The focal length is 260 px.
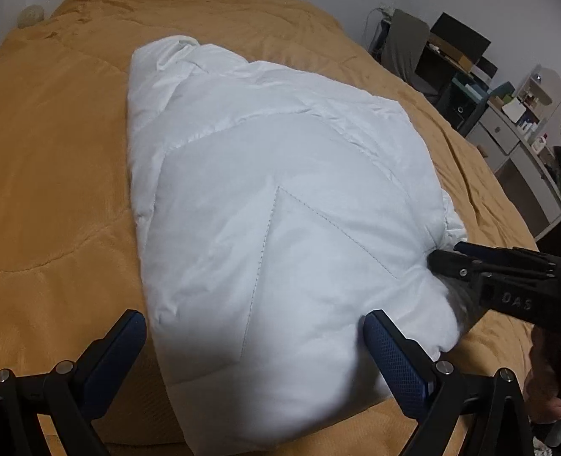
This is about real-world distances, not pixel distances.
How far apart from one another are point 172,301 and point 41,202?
199mm

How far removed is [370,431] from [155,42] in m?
0.467

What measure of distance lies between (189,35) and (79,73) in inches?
13.95

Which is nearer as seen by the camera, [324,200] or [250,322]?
[250,322]

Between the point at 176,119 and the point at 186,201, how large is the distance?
3.07 inches

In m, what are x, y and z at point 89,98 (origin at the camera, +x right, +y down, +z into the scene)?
(-0.284, -0.203, 0.283)

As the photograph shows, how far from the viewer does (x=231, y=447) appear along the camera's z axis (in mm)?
90

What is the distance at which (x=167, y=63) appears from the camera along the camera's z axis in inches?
8.40

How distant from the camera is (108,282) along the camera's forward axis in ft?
0.548

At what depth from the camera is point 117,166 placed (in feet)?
0.750

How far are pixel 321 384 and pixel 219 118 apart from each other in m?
0.173

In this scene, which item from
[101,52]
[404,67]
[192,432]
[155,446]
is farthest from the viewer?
[404,67]

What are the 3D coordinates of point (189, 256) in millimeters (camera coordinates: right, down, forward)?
(-46, 15, 127)

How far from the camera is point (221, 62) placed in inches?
8.70

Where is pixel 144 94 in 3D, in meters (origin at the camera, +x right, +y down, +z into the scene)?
(-0.127, -0.131, 0.203)

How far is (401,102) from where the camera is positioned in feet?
2.126

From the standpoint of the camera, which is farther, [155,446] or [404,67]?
[404,67]

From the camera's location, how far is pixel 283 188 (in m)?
0.141

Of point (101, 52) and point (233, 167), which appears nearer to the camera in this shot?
point (233, 167)

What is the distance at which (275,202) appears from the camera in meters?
0.136

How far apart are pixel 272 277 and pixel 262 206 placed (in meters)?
0.038

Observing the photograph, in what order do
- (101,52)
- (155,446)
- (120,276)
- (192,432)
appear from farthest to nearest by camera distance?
(101,52)
(120,276)
(155,446)
(192,432)

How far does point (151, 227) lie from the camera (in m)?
0.147
